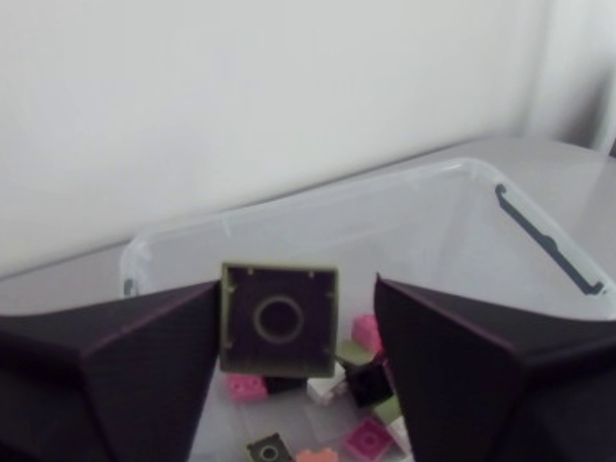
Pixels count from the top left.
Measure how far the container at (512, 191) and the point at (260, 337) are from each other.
24cm
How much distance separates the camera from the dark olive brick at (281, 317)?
10cm
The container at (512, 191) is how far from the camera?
26cm
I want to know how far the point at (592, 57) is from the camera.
74cm
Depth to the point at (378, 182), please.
26cm
